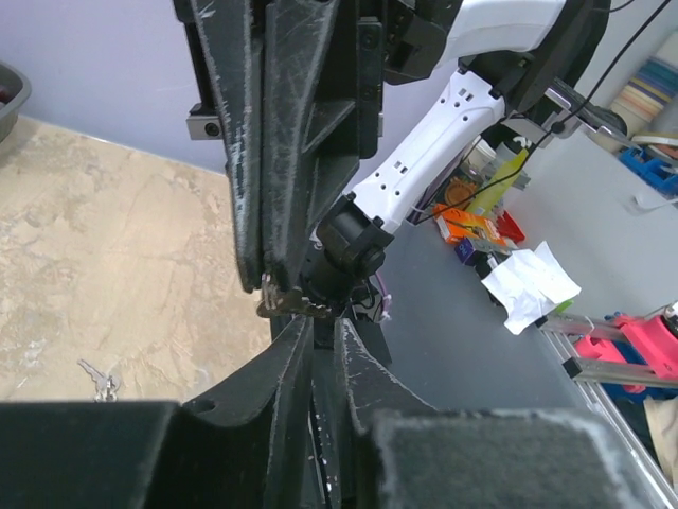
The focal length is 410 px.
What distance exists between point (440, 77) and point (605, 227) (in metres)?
2.253

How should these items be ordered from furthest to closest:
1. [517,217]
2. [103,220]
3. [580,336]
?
1. [517,217]
2. [580,336]
3. [103,220]

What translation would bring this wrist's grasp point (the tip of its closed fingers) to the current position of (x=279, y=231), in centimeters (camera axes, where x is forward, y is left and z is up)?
(-4.6, 0.8, 3.1)

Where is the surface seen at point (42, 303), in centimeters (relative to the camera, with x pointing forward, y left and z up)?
(39.6, 29.3, -4.4)

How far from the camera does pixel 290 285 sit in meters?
0.107

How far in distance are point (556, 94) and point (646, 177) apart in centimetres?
232.0

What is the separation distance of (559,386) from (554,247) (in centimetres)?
225.7

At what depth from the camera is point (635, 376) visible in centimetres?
81.1

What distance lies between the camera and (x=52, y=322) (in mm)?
387

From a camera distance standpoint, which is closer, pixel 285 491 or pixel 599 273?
pixel 285 491

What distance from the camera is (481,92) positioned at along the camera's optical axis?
450 millimetres

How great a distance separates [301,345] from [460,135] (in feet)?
1.348

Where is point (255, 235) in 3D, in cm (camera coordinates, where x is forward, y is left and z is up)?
(10.3, 2.2, 0.5)

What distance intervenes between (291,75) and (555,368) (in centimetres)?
77.6

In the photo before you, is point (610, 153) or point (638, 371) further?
point (610, 153)

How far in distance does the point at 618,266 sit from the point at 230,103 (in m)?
2.736

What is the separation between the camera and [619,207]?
2424 millimetres

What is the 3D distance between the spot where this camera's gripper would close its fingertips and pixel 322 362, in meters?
0.370

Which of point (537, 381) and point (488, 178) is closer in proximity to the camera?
point (537, 381)

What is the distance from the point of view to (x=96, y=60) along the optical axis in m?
0.586

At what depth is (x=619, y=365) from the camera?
0.800 metres

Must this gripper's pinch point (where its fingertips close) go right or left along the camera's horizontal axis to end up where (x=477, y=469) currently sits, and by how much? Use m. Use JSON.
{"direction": "right", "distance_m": 0.018}

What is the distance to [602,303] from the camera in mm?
2349

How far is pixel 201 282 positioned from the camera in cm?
50.9

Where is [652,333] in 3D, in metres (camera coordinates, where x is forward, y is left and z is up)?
(0.890, -0.667, -0.165)

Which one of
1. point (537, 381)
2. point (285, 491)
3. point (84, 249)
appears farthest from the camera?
point (537, 381)

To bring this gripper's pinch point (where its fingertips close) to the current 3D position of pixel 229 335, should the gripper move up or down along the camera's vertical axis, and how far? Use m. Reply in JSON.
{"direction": "down", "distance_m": 0.064}
